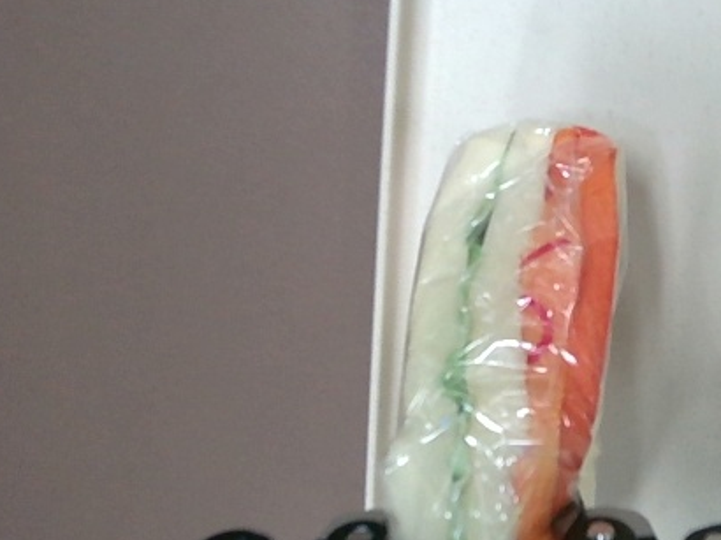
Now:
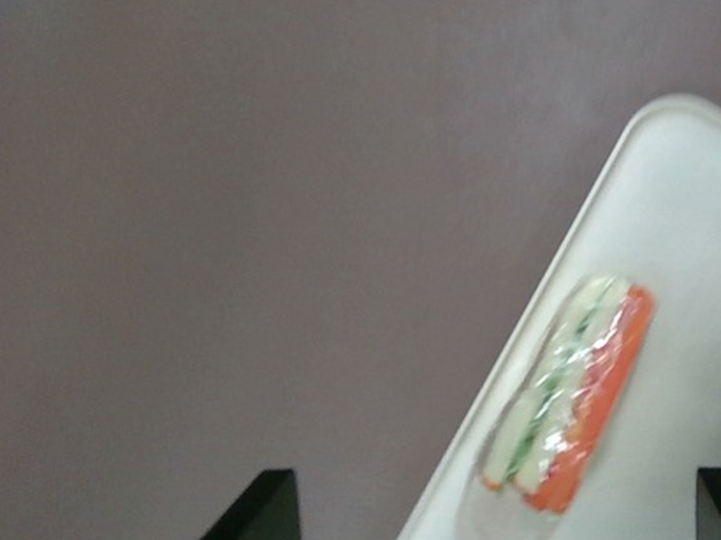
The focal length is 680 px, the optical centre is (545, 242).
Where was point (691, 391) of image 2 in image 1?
[713, 228]
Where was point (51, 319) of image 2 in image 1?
out of view
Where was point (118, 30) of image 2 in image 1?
out of view
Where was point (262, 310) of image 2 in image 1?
[44, 370]
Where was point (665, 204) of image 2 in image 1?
out of view
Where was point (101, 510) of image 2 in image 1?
out of view
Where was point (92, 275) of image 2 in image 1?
out of view
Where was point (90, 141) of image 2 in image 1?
out of view
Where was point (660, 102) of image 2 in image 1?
out of view
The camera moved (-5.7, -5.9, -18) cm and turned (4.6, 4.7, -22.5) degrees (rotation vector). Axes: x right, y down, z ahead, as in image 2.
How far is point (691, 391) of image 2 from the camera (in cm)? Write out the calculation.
In image 1: (713, 228)
Lens distortion: small
Corrected for the turn = (713, 228) rotated by (-4.6, -4.7, 22.5) degrees = (639, 335)
Shift in y = 335 - 391 = -56 px
Pixels from centre = 335 - 242 = 93 px
Depth = (focal length * move down - pixels from centre * move ahead) / shift = (680 * (-5.9) - 93 * (-18)) / (-56) = (-4012 - (-1674)) / (-56) = -2338 / (-56) = 41.8 cm
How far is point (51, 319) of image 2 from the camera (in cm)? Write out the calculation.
In image 1: out of view, so can't triangulate
Depth by eye: about 46.0 cm
